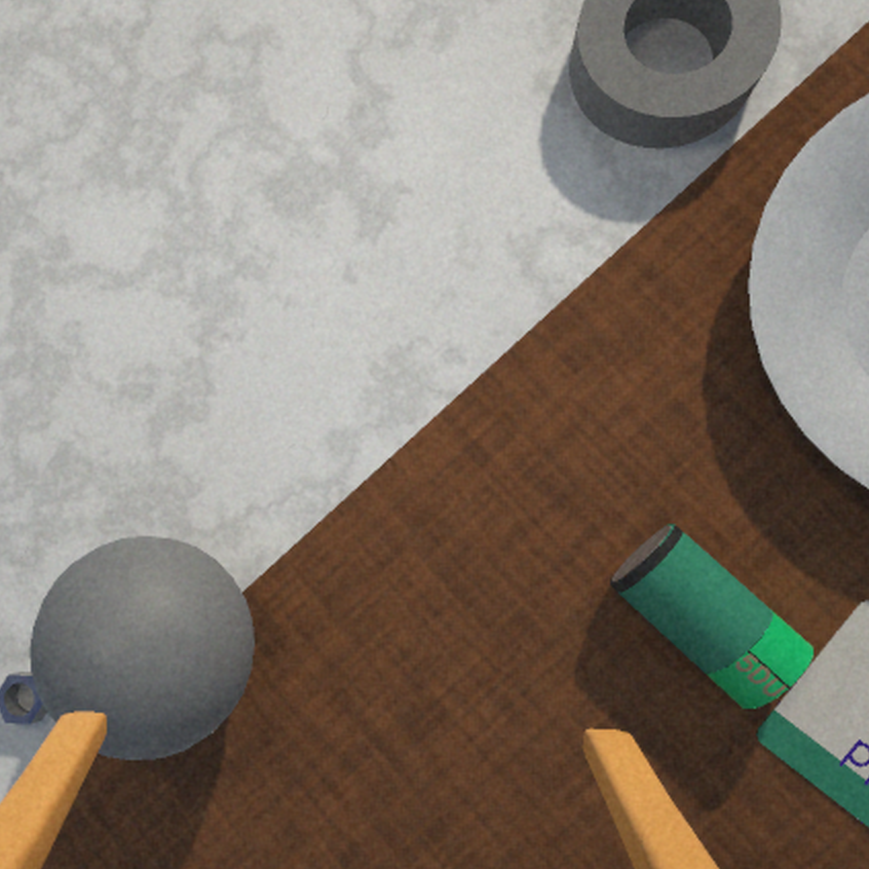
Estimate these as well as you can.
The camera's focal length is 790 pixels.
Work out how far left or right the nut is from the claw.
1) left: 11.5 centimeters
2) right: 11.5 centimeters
1

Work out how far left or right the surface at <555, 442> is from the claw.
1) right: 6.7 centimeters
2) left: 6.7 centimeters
1

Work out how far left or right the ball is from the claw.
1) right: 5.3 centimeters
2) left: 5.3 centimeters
2

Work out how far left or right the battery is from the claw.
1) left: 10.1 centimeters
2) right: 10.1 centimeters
2

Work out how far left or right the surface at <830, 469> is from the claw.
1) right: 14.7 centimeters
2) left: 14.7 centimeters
1

